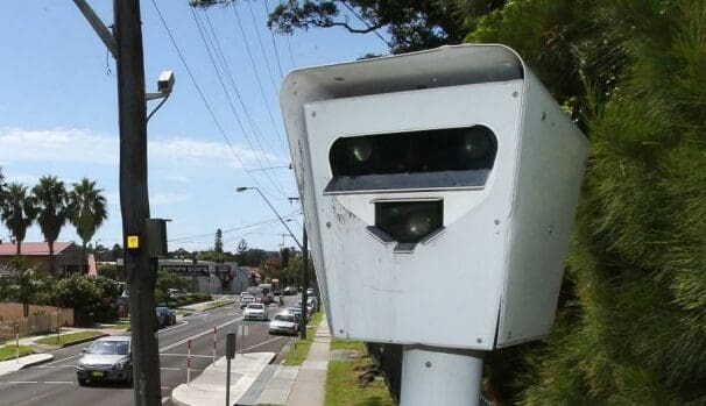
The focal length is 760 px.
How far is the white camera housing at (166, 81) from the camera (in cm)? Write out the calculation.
Endpoints: (166, 70), (166, 92)
Physical size ≈ 32.3 cm
Size in the image = 92 - 70 = 22 px
Depth = focal length × physical size / size in the image = 760 × 32.3 / 22 = 1115.8 cm
